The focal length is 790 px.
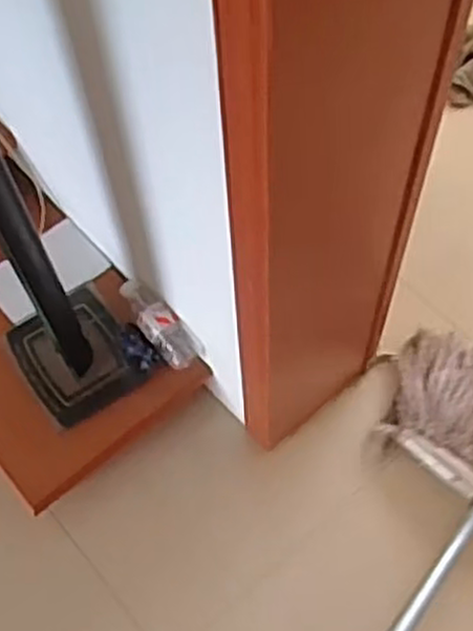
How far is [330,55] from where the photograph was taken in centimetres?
71.2

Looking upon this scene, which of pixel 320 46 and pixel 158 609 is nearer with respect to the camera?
pixel 320 46

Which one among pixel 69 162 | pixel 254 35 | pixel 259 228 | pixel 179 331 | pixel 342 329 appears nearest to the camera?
pixel 254 35

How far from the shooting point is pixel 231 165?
0.814 meters

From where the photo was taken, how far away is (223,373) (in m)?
1.481

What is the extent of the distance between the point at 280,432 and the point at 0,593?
25.01 inches

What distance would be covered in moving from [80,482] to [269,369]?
1.694ft

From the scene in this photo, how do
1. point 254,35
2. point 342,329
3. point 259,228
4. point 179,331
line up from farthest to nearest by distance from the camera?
1. point 179,331
2. point 342,329
3. point 259,228
4. point 254,35

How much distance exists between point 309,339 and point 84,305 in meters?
0.507

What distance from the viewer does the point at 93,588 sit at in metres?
1.441

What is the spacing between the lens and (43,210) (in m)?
1.667

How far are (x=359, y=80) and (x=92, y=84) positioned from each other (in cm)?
37.2

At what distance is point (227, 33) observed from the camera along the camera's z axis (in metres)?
0.671

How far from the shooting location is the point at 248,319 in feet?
3.645

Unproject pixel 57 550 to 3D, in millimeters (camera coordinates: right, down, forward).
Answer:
(-346, 454, 1472)

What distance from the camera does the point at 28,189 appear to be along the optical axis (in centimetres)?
163.8

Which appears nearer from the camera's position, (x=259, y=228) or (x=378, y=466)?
(x=259, y=228)

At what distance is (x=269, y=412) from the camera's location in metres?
1.338

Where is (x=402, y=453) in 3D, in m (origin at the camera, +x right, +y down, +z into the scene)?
(0.318, 0.266, 1.510)

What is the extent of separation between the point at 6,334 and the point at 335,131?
0.899m

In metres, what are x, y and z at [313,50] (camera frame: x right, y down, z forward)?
(0.063, -0.216, 0.684)

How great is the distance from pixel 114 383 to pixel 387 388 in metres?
0.541
